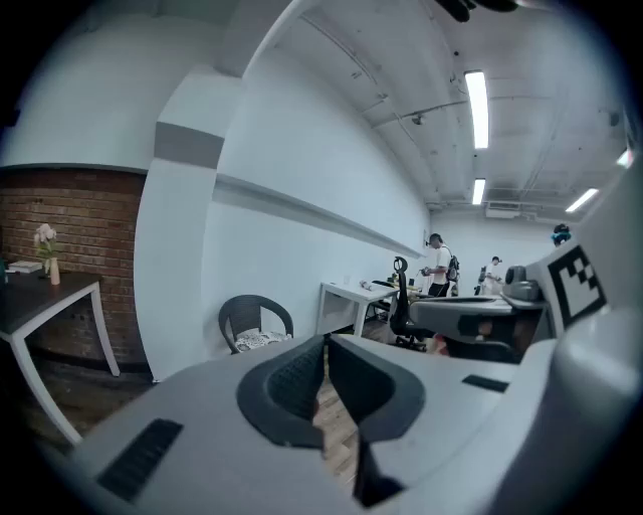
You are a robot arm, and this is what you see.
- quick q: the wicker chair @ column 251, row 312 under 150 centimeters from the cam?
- Yes
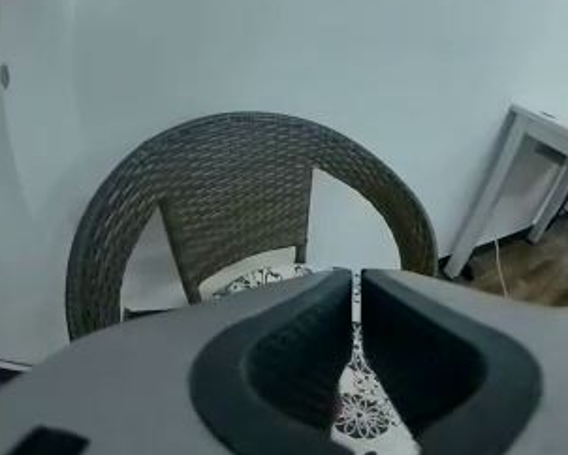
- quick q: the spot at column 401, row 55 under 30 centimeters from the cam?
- No
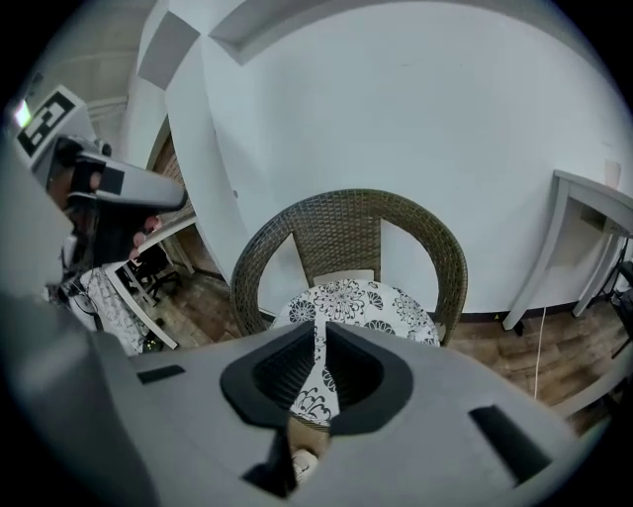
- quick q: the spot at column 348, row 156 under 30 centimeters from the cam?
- No
